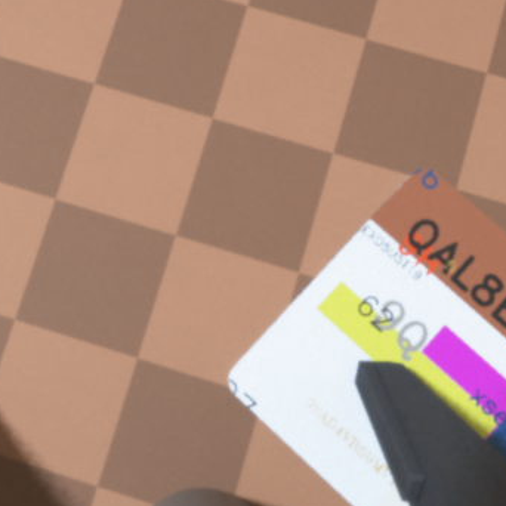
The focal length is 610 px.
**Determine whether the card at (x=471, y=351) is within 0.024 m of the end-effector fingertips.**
No.

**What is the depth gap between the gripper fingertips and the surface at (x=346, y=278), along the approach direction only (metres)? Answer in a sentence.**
The surface at (x=346, y=278) lies ahead of the gripper tips, along the gripper axis, by 0.011 m.

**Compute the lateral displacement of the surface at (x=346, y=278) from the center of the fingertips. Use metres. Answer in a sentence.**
The lateral shift required before the jaws line up with the surface at (x=346, y=278) is 0.035 m right.

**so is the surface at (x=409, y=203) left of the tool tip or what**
No.

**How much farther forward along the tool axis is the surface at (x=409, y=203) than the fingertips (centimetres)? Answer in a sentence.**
The remaining forward travel before the fingers are even with the surface at (x=409, y=203) is 1.9 cm.

